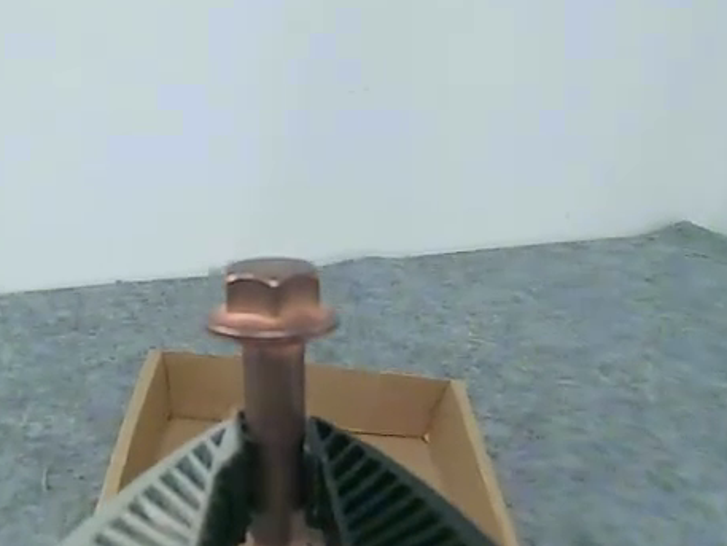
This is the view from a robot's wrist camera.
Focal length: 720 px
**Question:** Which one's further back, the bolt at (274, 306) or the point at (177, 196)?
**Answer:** The point at (177, 196)

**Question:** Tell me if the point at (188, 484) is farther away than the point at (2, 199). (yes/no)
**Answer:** No

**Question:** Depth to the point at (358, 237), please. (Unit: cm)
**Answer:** 65.2 centimetres

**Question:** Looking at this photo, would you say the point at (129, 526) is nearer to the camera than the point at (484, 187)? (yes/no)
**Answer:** Yes

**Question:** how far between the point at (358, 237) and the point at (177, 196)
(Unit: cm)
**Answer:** 17.0 centimetres

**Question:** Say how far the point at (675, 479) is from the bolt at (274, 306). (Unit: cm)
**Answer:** 41.0 centimetres

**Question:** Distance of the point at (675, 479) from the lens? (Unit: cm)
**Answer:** 44.3 centimetres

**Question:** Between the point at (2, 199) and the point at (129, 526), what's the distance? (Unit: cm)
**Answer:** 47.7 centimetres

